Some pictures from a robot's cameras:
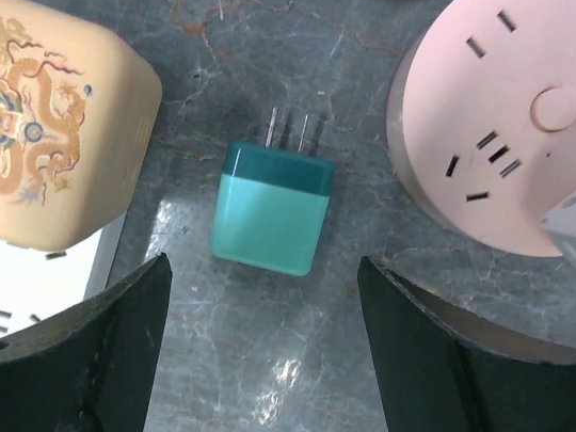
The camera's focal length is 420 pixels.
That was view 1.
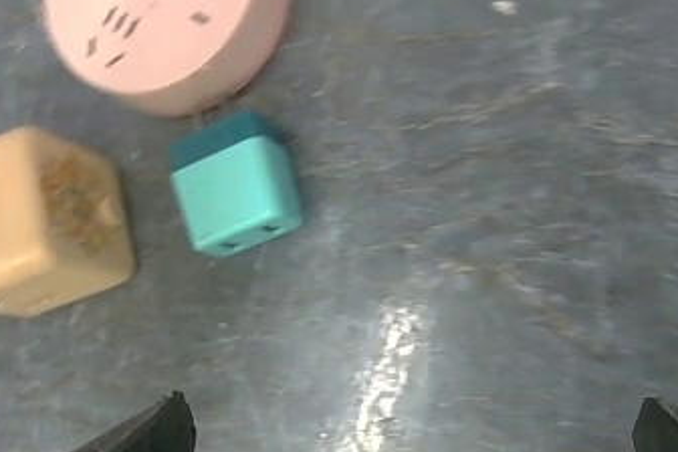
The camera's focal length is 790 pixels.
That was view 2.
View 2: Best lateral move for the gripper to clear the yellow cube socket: right.
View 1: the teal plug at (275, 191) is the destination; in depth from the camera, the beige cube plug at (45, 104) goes farther
